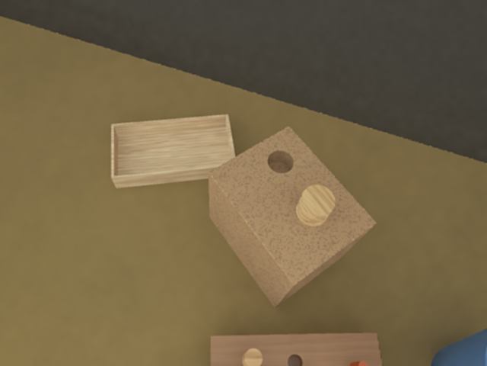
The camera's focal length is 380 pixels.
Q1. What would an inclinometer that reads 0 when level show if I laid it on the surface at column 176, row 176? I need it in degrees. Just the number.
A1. 90

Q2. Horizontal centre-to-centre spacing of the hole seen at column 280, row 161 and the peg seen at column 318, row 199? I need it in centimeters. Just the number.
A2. 4

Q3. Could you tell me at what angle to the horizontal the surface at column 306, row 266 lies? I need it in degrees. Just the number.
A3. 0

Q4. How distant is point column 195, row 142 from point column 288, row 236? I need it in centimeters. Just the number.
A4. 15

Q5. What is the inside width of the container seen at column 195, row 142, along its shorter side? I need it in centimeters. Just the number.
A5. 5

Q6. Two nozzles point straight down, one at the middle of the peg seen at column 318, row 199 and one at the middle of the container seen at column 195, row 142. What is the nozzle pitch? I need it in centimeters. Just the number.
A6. 13

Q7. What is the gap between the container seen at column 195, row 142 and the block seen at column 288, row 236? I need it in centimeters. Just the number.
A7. 2

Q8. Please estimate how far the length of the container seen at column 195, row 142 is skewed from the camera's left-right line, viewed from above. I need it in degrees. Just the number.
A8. 9

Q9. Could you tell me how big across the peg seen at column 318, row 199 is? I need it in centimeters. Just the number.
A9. 2

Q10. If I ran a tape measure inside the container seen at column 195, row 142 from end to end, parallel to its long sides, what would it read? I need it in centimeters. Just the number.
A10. 10

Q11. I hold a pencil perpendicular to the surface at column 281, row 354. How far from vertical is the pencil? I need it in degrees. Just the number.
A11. 0

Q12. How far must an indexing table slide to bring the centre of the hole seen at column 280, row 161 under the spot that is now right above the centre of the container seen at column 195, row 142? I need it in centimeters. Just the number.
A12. 10

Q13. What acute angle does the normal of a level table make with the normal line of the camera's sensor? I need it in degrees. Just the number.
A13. 28

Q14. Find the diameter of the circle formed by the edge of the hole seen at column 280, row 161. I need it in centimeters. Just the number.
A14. 2

